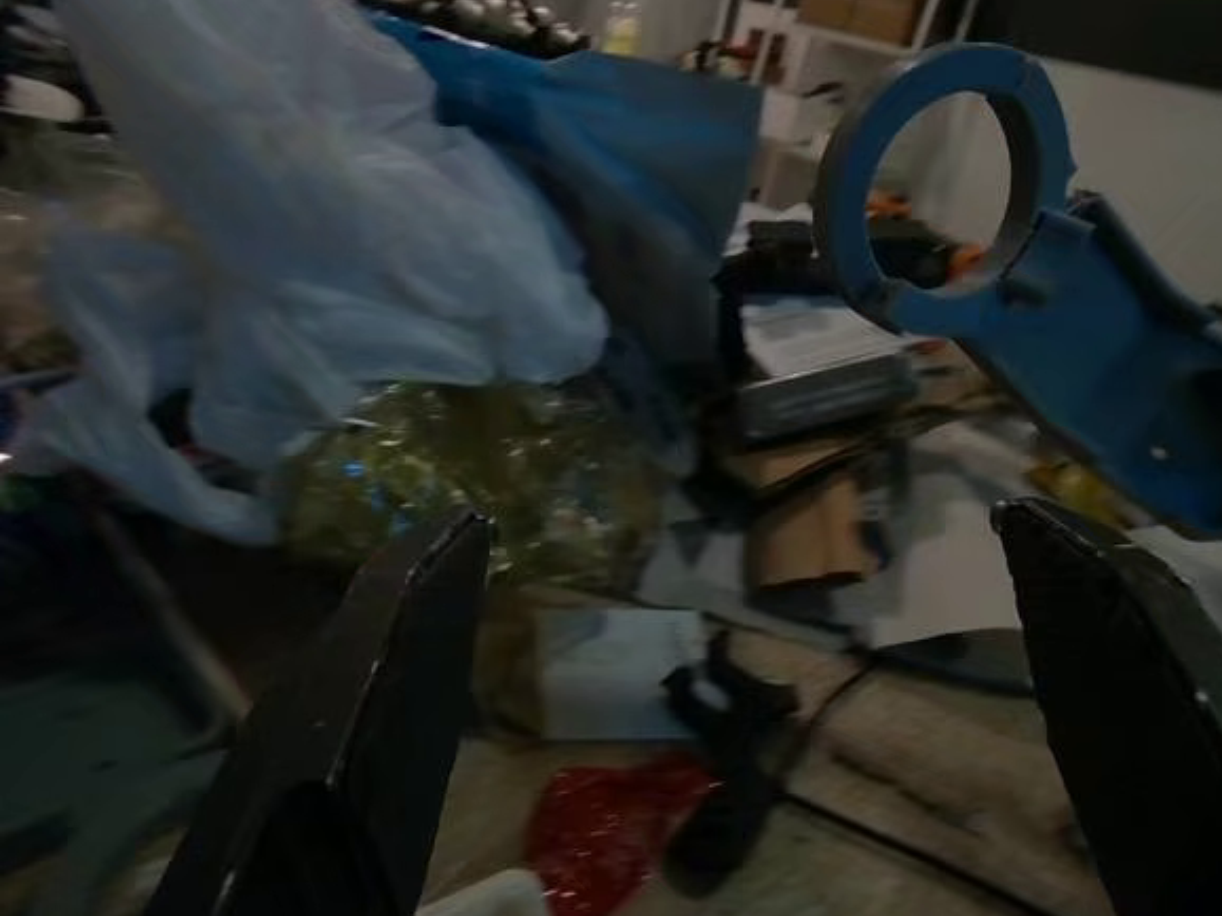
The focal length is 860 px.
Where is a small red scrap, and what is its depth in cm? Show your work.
Pixel: (602, 841)
Endpoints: (546, 787), (655, 864)
Span in the image = sqrt((655 - 546)^2 + (864 - 787)^2) = 133 px
True span: about 3.4 cm
Distance = focal length * true span / span in the image = 860 * 3.4 / 133 = 22.0 cm
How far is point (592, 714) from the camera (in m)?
0.253
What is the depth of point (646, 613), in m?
0.290
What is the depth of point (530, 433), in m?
0.264
